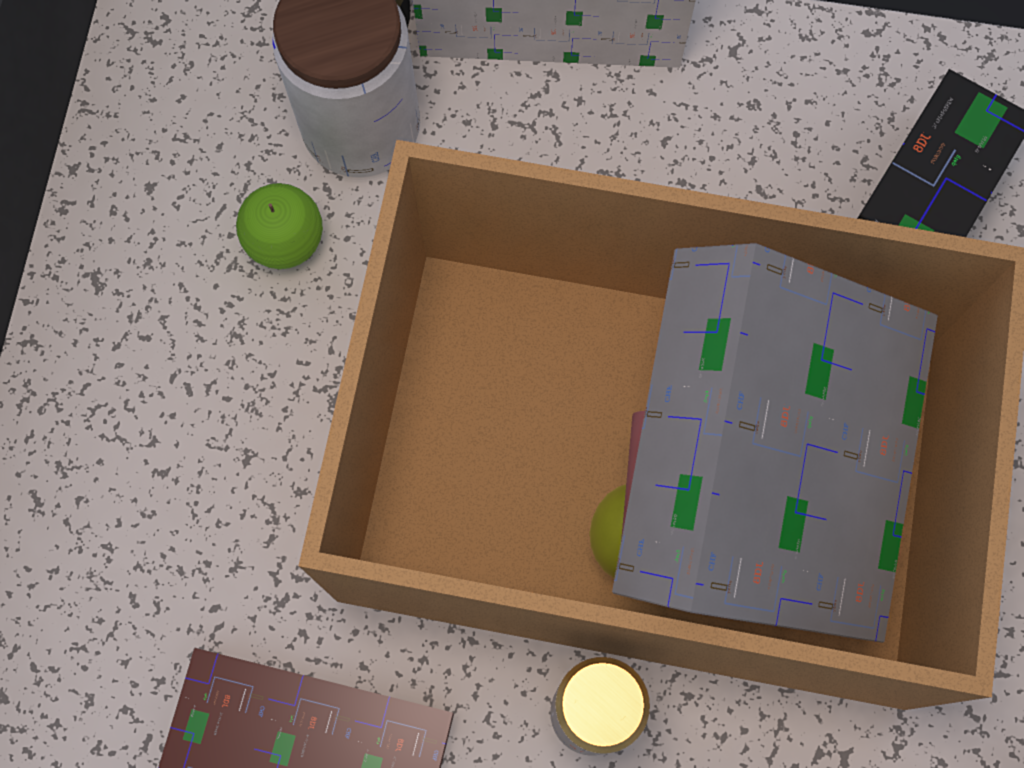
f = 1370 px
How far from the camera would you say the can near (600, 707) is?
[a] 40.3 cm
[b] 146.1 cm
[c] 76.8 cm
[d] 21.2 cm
[c]
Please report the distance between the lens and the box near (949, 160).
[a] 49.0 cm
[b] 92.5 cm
[b]
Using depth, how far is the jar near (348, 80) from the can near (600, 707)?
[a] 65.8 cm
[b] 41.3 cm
[b]
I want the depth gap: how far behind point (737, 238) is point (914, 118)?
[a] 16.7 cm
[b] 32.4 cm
[a]
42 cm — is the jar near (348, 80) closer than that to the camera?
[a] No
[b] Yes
[a]
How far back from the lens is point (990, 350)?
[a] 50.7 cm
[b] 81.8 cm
[b]
